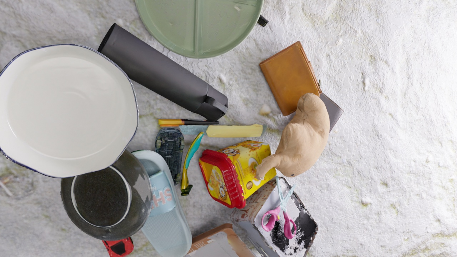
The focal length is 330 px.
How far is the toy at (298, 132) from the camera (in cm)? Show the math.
Edge pixels: (313, 94), (259, 180)
True size across the view ≈ 20.4 cm
Size in the image = √((313 − 259)² + (180 − 94)²) = 102 px
Distance = focal length × true size ÷ size in the image = 330 × 20.4 ÷ 102 = 66.0 cm
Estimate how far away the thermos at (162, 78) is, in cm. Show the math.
Edge pixels: (104, 37), (223, 115)
True size across the view ≈ 25.3 cm
Size in the image = √((223 − 104)² + (115 − 37)²) = 142 px
Distance = focal length × true size ÷ size in the image = 330 × 25.3 ÷ 142 = 58.8 cm
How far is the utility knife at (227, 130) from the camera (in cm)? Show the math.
Edge pixels: (180, 131), (265, 130)
True size across the view ≈ 17.4 cm
Size in the image = √((265 − 180)² + (131 − 130)²) = 85 px
Distance = focal length × true size ÷ size in the image = 330 × 17.4 ÷ 85 = 67.6 cm
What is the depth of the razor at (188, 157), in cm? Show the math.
Edge pixels: (199, 132), (185, 195)
True size across the view ≈ 12.8 cm
Size in the image = √((199 − 185)² + (195 − 132)²) = 65 px
Distance = focal length × true size ÷ size in the image = 330 × 12.8 ÷ 65 = 65.0 cm
